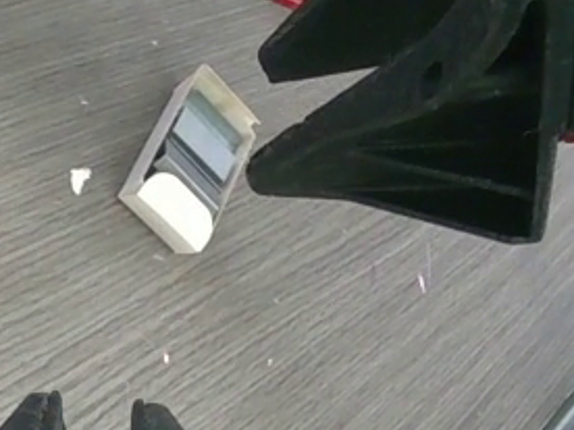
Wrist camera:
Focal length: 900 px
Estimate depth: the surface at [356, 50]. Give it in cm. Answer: 27.9 centimeters.
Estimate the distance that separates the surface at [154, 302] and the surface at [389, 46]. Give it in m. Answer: 0.104 meters.
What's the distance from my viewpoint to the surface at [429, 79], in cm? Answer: 21.1 centimeters.
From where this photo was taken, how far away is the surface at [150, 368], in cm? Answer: 27.8 centimeters.
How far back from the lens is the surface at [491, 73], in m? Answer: 0.201 meters.
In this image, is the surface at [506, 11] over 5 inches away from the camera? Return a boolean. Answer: True
